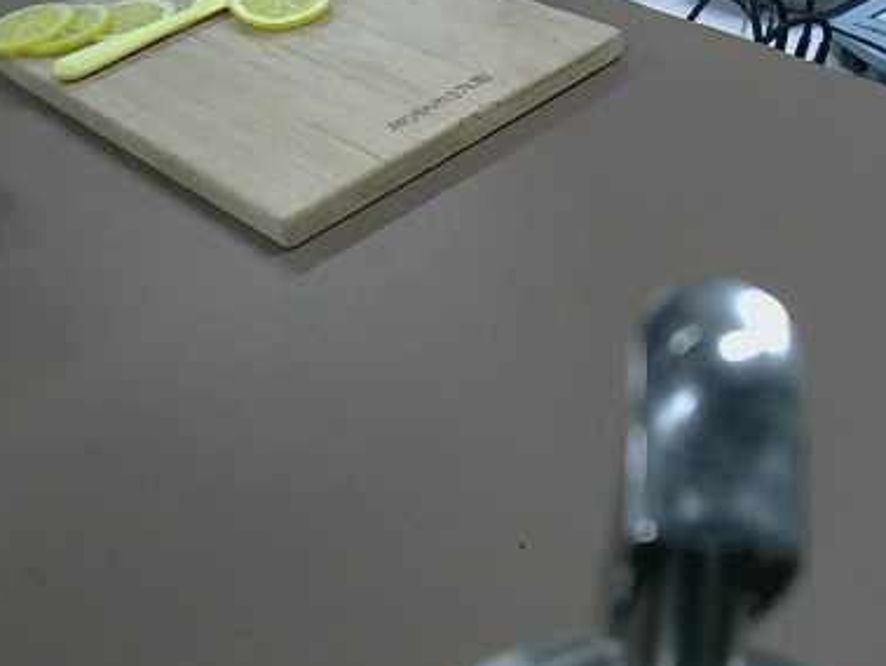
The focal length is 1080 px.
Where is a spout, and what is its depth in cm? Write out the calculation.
Location: (711, 540)
Opposite edges: (625, 547), (798, 560)
Size in pixels = sqrt((798 - 625)^2 + (560 - 547)^2) = 173 px
Physical size: about 1.9 cm
Depth = focal length * physical size / size in pixels = 1080 * 1.9 / 173 = 11.9 cm
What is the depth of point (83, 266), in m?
0.506
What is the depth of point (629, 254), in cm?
47.9
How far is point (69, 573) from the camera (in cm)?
37.1
